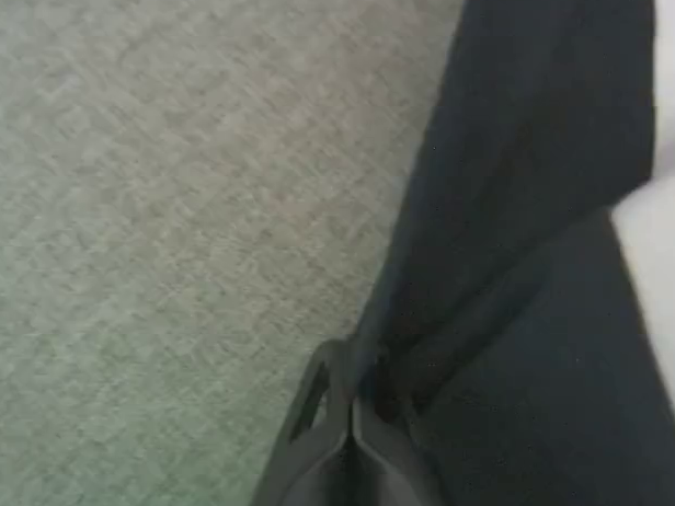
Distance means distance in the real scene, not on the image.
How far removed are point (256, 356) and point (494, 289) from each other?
4.7 cm

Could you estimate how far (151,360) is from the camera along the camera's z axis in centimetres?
10.3

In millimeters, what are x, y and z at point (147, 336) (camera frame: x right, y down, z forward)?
(-36, 16, 104)

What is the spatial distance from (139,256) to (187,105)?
0.032 m

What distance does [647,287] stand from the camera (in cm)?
10.1

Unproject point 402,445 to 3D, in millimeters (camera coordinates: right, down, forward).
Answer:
(9, 27, 73)

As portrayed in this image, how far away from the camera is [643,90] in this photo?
110mm

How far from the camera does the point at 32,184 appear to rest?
112 mm

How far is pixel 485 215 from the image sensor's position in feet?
0.342

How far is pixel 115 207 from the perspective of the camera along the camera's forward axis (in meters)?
0.110

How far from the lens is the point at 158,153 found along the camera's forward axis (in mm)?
112

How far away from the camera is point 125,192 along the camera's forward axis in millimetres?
110

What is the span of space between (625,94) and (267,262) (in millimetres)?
81

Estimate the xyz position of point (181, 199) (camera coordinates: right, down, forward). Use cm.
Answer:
(-3.1, -1.0, 10.9)

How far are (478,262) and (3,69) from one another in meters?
0.107

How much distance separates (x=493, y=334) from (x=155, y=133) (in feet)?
0.257

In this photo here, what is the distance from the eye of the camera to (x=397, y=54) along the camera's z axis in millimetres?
113

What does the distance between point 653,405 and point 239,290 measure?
81 millimetres
